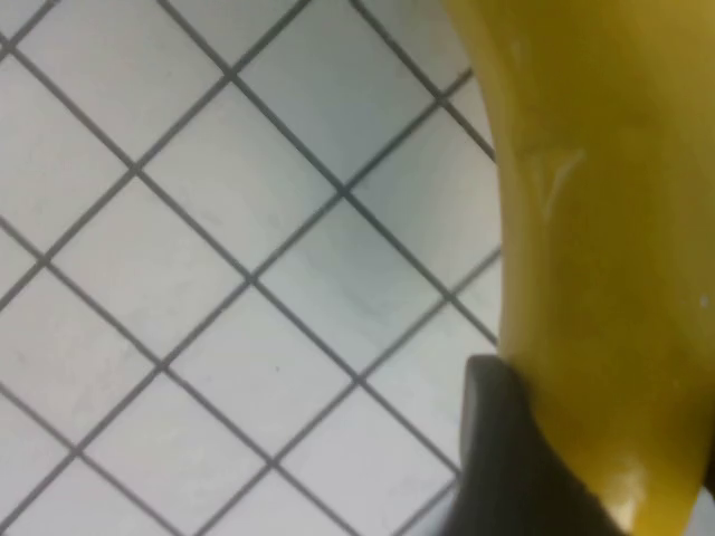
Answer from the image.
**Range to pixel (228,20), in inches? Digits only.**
7.6

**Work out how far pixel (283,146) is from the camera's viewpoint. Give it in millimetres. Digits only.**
199

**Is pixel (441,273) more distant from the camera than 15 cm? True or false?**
True

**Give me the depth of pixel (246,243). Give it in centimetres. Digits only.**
20.4

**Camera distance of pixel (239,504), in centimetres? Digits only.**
21.9

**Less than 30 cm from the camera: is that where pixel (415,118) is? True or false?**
True

